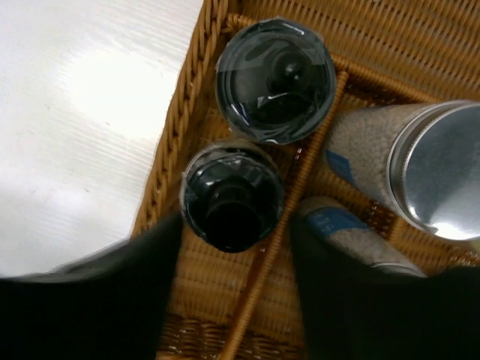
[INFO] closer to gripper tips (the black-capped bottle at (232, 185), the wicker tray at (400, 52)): black-capped bottle
